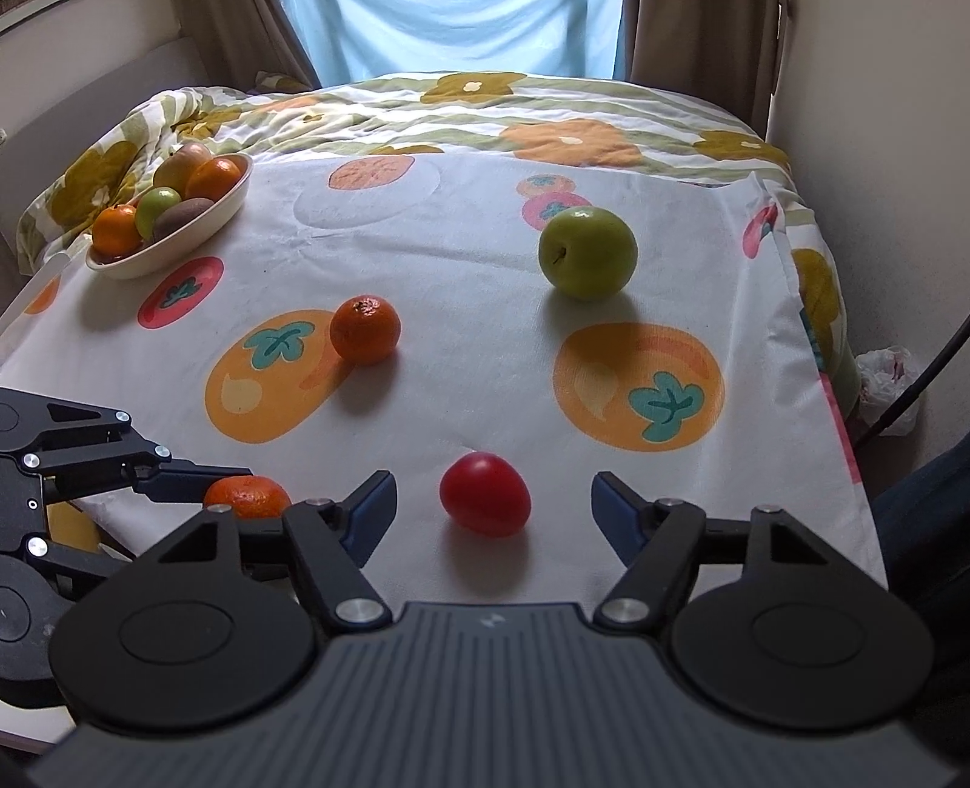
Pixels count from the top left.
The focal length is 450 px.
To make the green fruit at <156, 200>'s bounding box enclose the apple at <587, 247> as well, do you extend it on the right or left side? right
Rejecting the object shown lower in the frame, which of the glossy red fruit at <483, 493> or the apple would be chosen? the apple
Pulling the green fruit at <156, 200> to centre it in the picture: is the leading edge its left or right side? right
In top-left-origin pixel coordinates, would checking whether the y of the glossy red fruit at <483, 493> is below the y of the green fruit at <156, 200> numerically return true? no
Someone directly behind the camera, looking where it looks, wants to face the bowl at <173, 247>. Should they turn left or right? left
